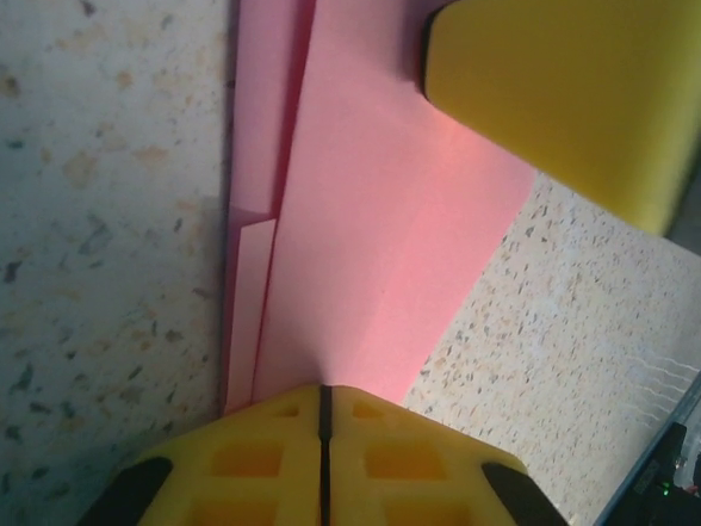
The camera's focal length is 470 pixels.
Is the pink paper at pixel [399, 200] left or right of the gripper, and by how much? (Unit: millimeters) 14 mm to the right
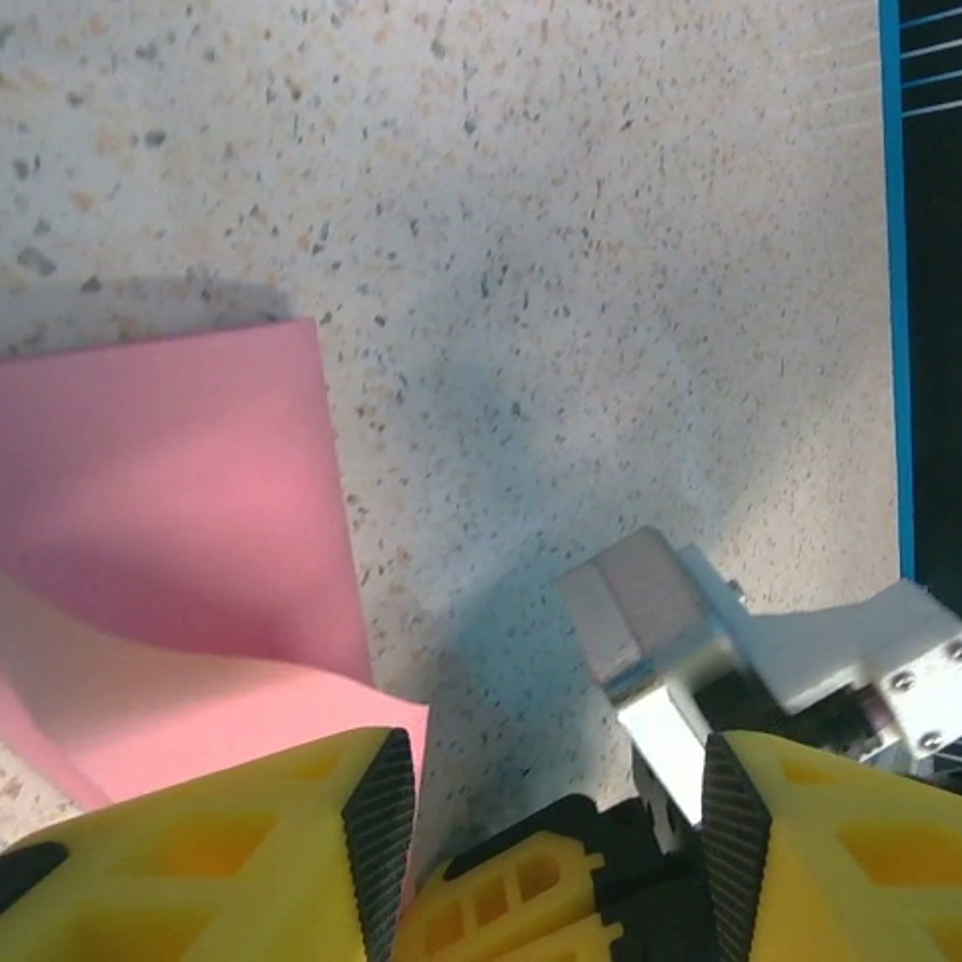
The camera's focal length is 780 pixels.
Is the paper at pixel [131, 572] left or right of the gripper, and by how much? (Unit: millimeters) 69 mm to the left
